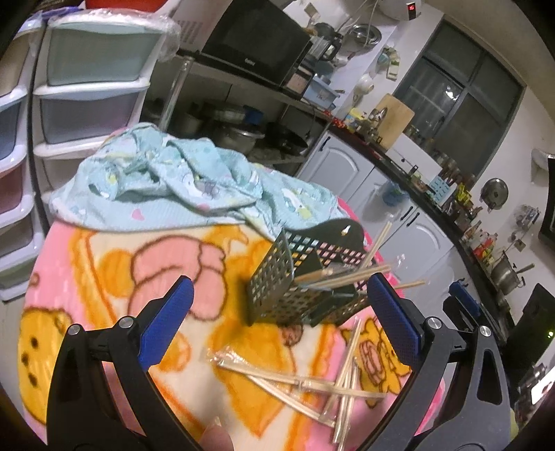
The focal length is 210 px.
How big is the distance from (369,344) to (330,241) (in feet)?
0.779

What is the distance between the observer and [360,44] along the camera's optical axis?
1.153 metres

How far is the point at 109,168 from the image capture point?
0.289 m

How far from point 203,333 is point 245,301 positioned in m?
0.083

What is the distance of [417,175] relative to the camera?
157.0 centimetres

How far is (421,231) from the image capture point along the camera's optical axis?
124.7 cm

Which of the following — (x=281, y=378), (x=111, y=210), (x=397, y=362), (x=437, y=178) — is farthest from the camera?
(x=437, y=178)

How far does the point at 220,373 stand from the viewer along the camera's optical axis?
19.5cm

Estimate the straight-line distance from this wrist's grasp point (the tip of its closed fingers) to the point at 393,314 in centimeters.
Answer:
7.4

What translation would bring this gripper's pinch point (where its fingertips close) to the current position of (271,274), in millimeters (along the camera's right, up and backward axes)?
(-7, -30, -121)

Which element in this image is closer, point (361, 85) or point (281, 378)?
point (281, 378)

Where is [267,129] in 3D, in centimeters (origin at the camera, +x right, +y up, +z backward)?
(-7.0, 62.3, -137.7)

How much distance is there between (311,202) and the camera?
1.895ft

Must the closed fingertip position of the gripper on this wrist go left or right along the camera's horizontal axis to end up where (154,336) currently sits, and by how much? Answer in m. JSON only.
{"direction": "left", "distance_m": 0.048}

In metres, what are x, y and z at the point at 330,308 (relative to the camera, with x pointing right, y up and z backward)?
(0.075, -0.126, -0.282)

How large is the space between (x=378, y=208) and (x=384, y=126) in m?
0.837

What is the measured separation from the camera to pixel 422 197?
1.257 m

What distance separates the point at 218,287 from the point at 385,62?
6.925ft

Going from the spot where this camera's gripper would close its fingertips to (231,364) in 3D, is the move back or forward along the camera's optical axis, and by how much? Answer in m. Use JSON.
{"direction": "forward", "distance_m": 0.072}

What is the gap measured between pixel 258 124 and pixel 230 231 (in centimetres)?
86.5

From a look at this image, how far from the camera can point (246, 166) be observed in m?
0.453

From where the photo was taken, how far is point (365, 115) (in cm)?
167.2

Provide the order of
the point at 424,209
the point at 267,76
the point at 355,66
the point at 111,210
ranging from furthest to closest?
the point at 355,66
the point at 424,209
the point at 267,76
the point at 111,210

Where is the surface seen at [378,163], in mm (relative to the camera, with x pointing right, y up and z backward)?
(682, 384, -1295)

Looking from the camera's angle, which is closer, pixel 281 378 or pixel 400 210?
pixel 281 378

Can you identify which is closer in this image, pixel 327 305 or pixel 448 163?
pixel 327 305

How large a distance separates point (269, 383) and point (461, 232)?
1.980 m
